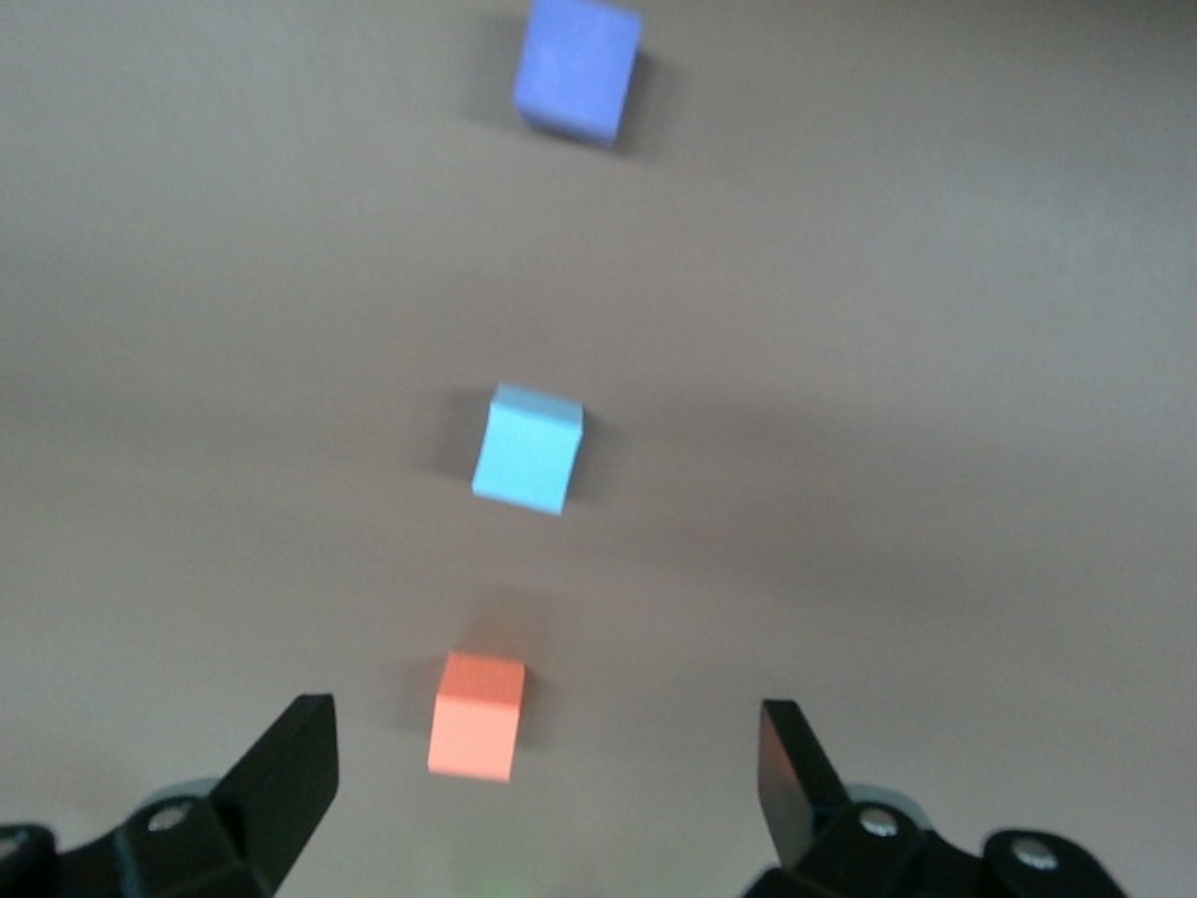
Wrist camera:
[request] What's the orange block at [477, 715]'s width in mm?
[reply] 60 millimetres.
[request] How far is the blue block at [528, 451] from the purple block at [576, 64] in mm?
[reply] 226 millimetres.
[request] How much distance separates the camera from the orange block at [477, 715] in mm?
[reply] 521 millimetres.
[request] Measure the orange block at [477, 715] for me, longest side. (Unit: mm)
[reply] 88 millimetres.
